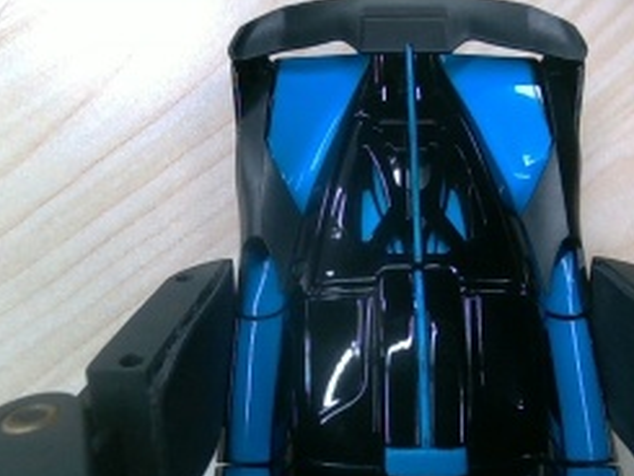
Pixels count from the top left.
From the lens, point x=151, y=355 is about 68 mm away.
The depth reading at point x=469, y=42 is 96 mm.
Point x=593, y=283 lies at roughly 87 mm from the camera.
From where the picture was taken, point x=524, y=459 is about 79 mm away.
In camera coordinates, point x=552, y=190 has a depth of 89 mm.
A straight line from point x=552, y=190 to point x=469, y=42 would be 29 mm long.
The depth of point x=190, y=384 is 73 mm.
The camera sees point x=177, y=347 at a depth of 71 mm.
